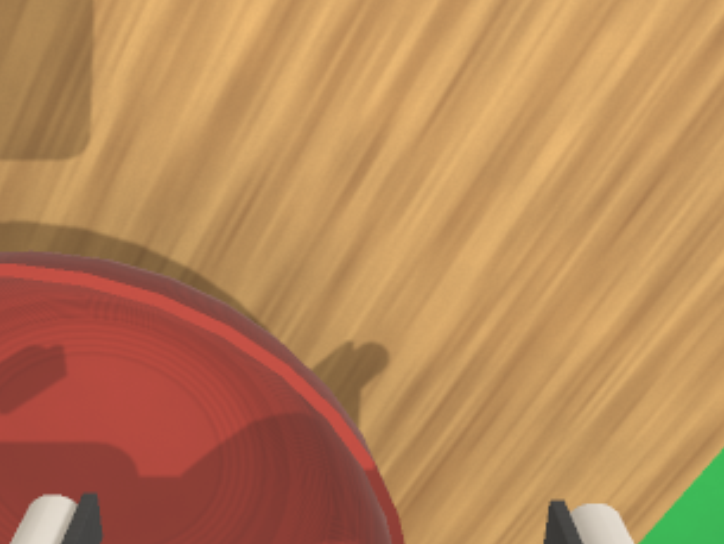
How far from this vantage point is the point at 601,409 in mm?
228

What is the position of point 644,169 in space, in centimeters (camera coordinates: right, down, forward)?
(7.7, -2.9, 19.5)

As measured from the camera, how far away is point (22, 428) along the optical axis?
213 millimetres

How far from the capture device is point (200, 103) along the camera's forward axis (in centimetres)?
17.8

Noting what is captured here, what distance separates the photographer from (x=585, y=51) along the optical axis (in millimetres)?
179

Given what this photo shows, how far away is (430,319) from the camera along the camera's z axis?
0.211 metres

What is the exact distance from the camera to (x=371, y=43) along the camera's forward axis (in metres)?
0.175

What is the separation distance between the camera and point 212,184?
7.40 inches

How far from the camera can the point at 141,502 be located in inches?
8.97

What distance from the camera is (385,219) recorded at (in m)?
0.196
